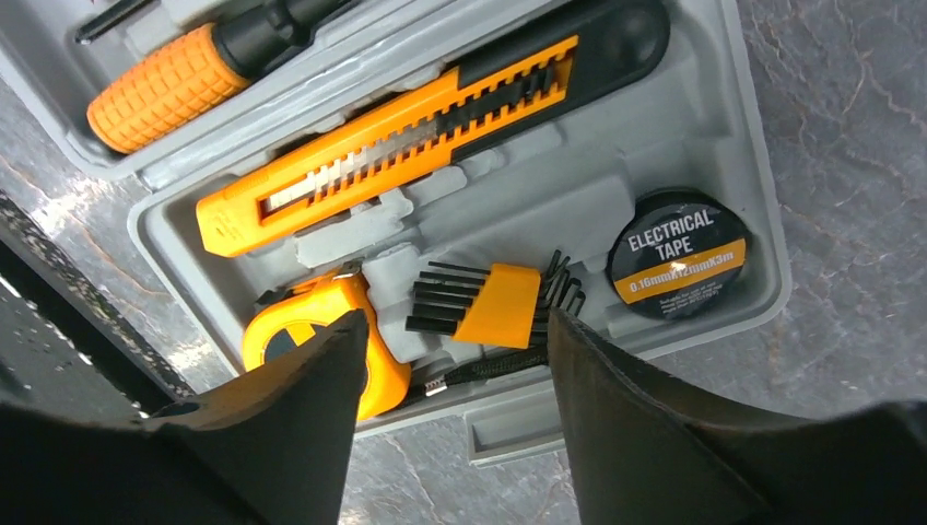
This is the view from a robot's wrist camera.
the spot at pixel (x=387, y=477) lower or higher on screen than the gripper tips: lower
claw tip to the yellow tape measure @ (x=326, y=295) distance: 5 cm
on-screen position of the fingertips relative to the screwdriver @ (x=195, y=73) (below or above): below
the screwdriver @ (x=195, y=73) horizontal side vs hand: left
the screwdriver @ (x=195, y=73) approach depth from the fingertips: 5 cm
